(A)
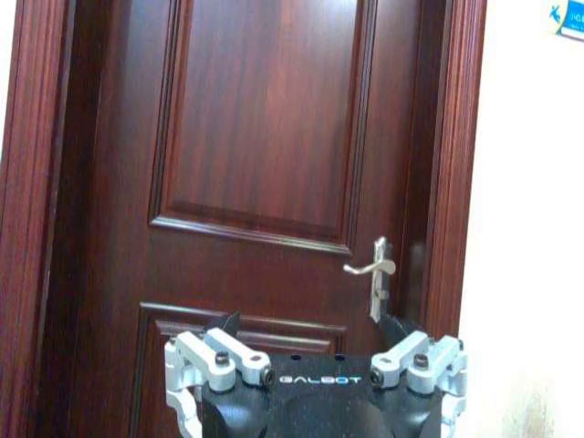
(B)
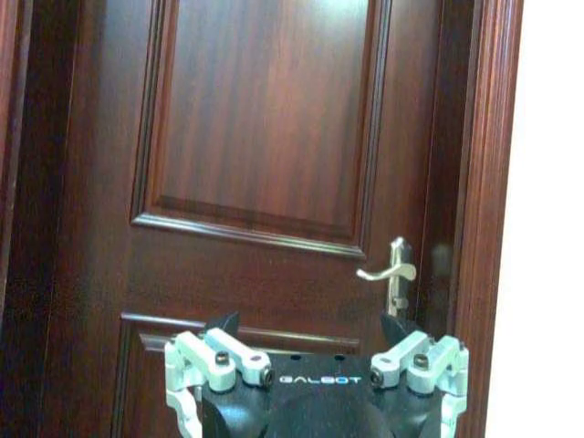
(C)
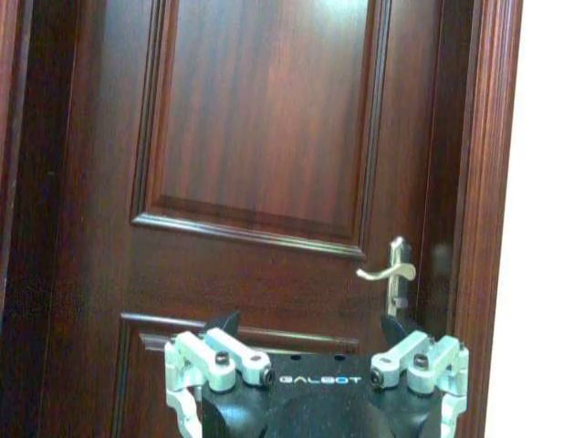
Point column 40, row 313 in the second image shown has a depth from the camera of forty-nine centimetres.
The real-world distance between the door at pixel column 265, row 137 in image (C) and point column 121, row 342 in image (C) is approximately thirty-eight centimetres.
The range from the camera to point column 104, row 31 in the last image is fifty-three centimetres.
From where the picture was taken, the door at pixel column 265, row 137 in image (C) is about fifty-seven centimetres away.
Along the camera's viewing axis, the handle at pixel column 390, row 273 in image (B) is fifty-five centimetres out.
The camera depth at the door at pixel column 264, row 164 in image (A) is sixty-five centimetres.
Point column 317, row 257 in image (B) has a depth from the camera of fifty-eight centimetres.
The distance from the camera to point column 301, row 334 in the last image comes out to fifty-seven centimetres.
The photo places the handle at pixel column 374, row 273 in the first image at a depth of sixty-seven centimetres.
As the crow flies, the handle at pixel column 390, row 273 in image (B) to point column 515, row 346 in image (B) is twenty-four centimetres.
